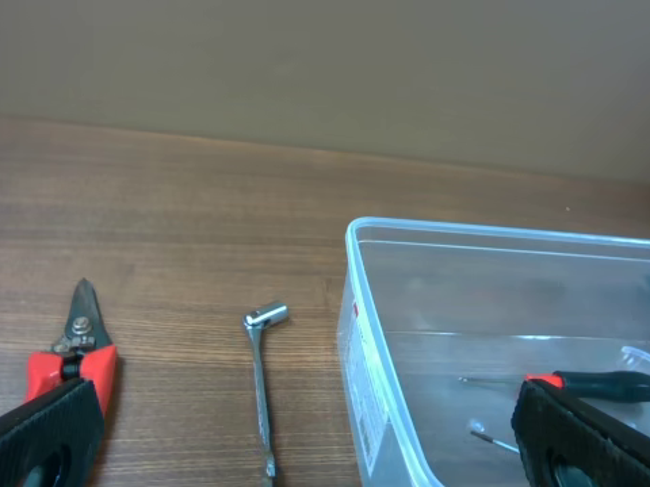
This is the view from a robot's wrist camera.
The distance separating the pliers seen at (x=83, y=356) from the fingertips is 23.1 centimetres.
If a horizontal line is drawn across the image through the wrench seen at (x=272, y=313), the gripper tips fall below it.
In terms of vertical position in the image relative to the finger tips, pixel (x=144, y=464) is further down.
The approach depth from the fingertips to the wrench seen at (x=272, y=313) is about 20.1 centimetres.
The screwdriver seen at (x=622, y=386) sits 31.7 centimetres from the gripper's fingertips.
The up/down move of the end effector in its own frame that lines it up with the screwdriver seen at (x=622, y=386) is 15.5 centimetres down.
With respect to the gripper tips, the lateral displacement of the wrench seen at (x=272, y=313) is 2.8 centimetres left.
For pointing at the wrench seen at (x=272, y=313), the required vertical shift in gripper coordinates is down.
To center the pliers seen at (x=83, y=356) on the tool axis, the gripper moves 14.3 centimetres left and 11.1 centimetres down.
